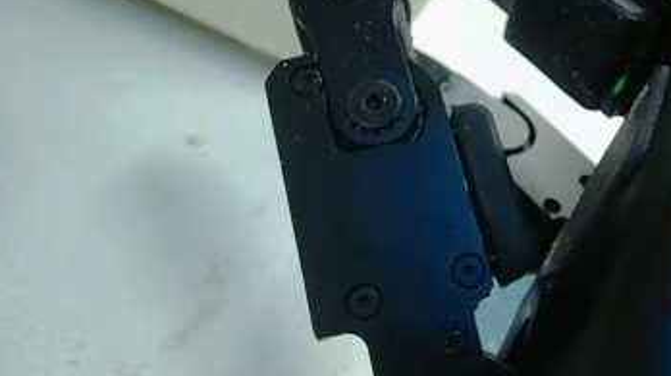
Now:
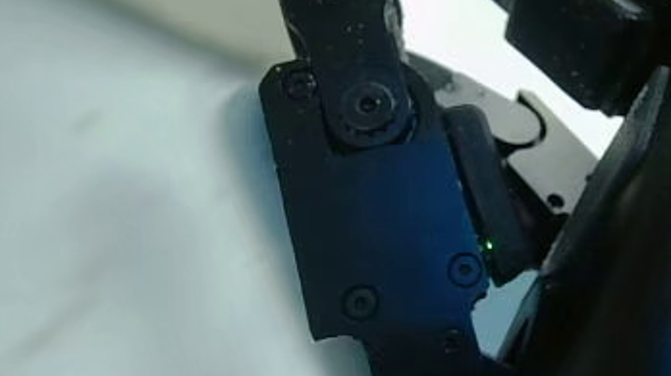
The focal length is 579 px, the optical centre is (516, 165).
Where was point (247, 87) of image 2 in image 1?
hidden
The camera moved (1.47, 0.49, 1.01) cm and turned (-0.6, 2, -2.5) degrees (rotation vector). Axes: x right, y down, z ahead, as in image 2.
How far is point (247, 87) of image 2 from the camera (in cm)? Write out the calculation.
In image 1: hidden, so can't triangulate
Depth: about 24.2 cm
